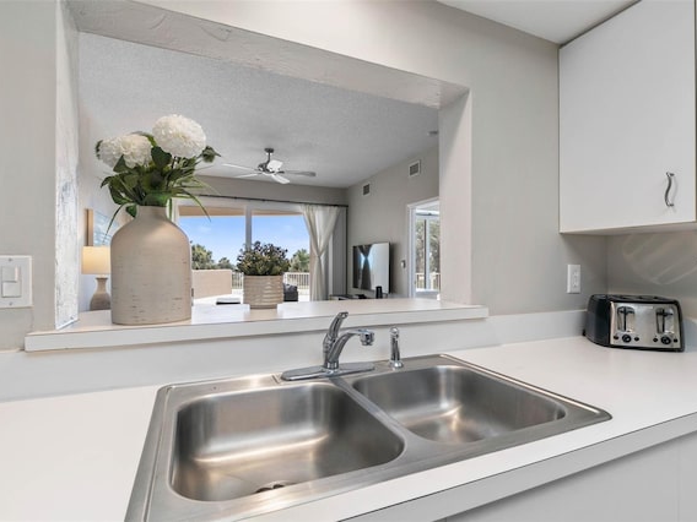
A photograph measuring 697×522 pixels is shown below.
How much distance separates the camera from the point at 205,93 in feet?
9.78

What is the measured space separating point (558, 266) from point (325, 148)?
3334 mm

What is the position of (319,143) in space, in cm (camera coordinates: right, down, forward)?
(-33, -135, 422)

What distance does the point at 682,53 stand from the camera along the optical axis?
1.17 meters

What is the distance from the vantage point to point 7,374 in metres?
0.85

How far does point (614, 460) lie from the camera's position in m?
0.72

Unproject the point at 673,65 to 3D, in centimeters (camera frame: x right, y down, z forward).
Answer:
(106, -64, 119)

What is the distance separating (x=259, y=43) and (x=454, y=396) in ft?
4.12

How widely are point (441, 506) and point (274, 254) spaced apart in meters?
0.96

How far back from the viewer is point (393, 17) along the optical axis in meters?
1.26

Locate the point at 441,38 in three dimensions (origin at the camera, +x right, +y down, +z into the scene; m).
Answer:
(0.34, -0.82, 1.35)

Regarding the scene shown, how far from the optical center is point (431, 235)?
4.82 meters

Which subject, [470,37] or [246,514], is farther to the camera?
[470,37]

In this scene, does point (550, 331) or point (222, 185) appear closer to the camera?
point (550, 331)

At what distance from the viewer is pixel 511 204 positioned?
1485mm

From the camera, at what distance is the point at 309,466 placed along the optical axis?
0.93m

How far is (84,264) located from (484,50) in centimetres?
296

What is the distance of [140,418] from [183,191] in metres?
0.63

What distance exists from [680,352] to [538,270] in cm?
55

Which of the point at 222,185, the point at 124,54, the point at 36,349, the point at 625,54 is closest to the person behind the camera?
the point at 36,349

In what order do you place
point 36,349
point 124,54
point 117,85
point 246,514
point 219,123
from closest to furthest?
1. point 246,514
2. point 36,349
3. point 124,54
4. point 117,85
5. point 219,123

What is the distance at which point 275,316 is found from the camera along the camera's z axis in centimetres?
116
